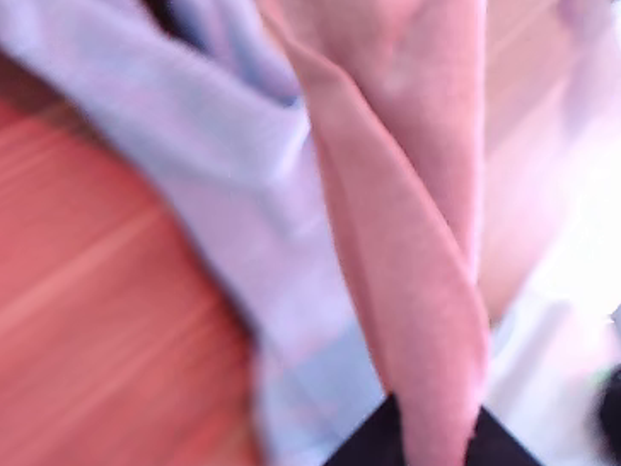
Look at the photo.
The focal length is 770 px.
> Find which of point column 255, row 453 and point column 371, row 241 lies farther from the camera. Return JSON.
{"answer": "point column 255, row 453"}
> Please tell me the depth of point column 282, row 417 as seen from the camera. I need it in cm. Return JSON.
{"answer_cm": 31.8}
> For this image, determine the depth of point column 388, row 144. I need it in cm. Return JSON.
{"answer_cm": 11.0}
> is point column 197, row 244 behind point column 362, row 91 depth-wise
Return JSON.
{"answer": true}
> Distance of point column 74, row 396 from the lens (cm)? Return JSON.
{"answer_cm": 26.7}
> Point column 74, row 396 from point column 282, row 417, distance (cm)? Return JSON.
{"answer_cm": 8.6}
